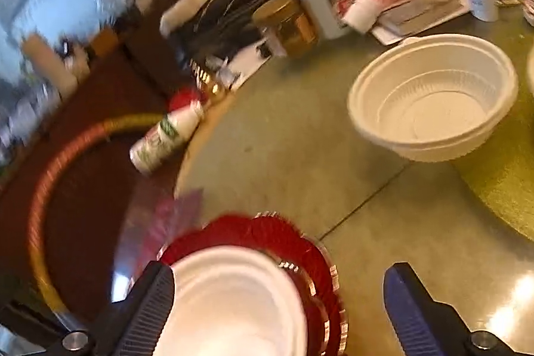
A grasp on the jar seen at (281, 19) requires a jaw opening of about 0.07 m.
